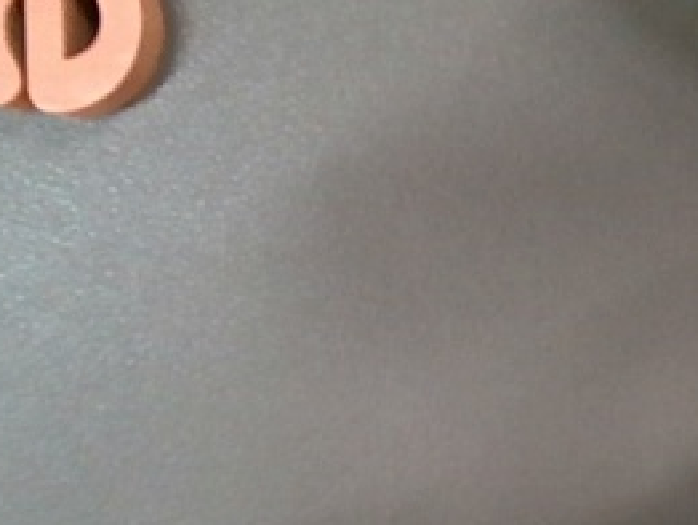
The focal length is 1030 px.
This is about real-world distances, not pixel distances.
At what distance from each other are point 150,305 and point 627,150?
0.233 feet

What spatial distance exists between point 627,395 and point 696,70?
0.153 feet

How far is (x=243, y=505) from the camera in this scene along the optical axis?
15.4 centimetres

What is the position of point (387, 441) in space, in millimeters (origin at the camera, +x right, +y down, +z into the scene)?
(6, 26, 149)

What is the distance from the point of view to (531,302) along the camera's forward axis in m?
0.144

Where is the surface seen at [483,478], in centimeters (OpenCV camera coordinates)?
(2.0, 3.1, 14.8)

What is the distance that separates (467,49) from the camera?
142 millimetres

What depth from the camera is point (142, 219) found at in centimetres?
15.2

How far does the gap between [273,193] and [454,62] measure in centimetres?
3.1

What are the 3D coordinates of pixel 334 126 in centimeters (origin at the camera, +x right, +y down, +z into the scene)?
(-0.2, -1.9, 14.7)

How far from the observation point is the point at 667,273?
0.141 metres

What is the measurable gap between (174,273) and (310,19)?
0.040 metres

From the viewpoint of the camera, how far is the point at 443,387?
147 millimetres

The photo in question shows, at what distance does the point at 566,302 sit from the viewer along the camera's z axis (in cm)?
14.3

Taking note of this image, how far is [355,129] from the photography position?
0.480ft

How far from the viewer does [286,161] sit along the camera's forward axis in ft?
0.486

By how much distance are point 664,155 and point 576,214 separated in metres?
0.015

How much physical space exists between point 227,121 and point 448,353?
45mm
